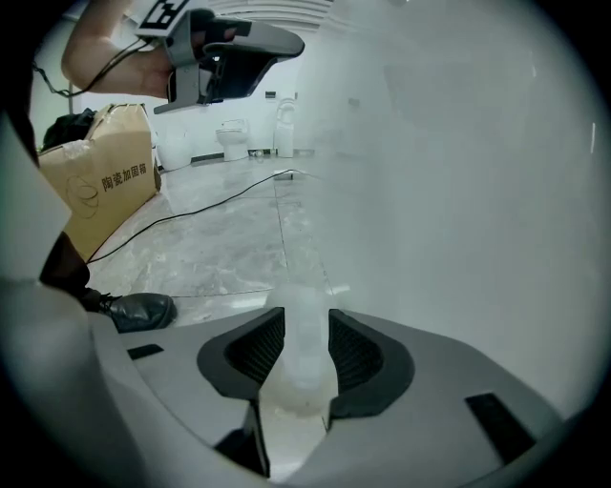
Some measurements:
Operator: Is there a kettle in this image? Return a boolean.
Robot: False
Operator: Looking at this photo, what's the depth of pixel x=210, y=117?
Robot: Somewhere near 1.842 m.
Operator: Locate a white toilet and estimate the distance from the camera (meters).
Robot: x=234, y=138, 1.807 m
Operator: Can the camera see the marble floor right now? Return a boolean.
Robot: True
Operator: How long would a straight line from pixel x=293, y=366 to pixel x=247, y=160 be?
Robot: About 2.155 m, straight-line.
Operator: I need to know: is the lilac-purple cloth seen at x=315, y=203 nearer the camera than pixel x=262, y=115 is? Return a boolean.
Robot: I don't see any lilac-purple cloth in this image.
